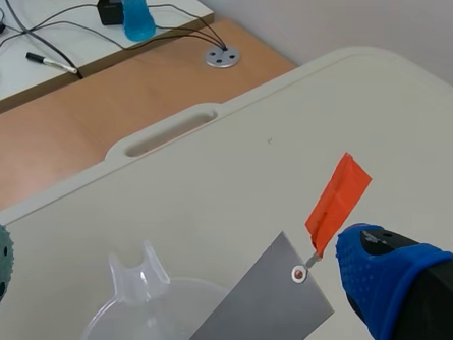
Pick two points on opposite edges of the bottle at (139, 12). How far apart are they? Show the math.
True size ≈ 5.6 cm
Edges: (123, 14), (149, 11)
Size in pixels = √((149 - 123)² + (14 - 11)²) = 26 px
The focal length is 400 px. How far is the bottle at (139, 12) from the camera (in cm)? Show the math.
Depth = focal length × true size / size in pixels = 400 × 5.6 / 26 = 86.2 cm
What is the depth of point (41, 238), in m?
0.33
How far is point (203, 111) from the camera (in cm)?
42.1
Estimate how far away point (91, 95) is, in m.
0.78
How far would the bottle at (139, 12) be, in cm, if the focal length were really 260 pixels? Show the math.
Depth = focal length × true size / size in pixels = 260 × 5.6 / 26 = 56.0 cm
